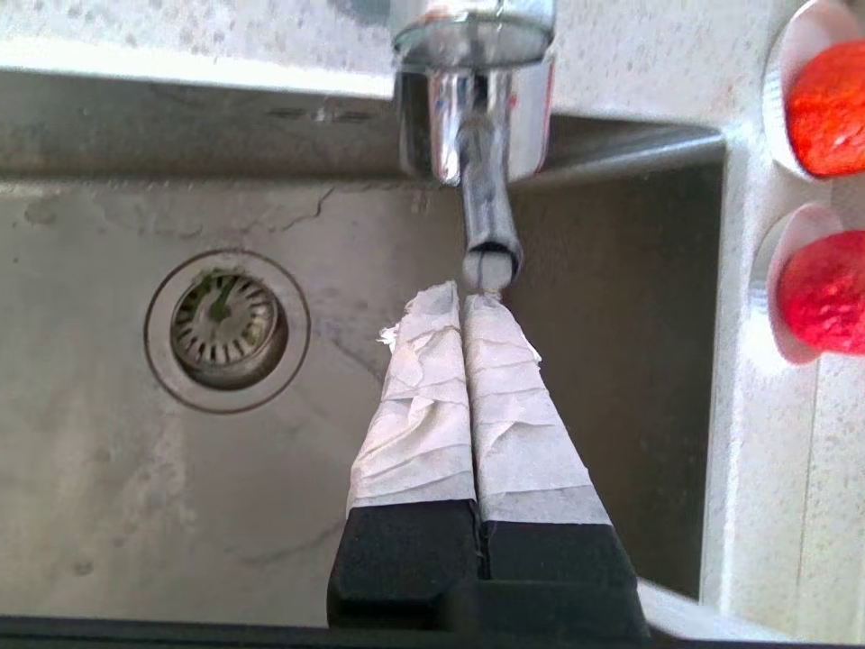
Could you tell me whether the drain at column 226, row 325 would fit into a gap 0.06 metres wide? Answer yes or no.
No.
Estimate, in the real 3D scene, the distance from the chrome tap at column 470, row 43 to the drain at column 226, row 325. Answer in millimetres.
They're about 318 millimetres apart.
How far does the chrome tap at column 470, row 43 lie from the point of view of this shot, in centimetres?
It's about 15.1 centimetres away.
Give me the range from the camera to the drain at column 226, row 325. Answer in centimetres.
It's roughly 42.7 centimetres from the lens.
